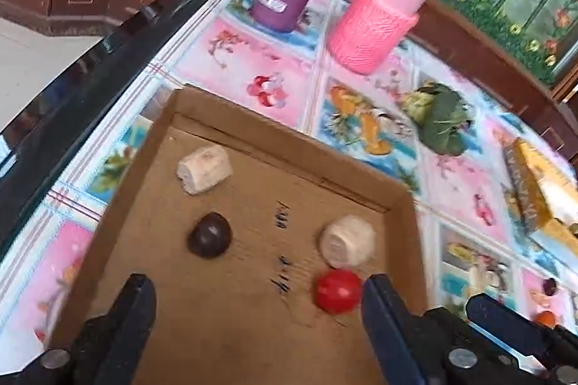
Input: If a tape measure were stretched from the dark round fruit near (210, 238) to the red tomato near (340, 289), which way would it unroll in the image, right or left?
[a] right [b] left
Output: [a]
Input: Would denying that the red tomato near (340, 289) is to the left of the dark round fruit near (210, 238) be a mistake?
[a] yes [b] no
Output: [b]
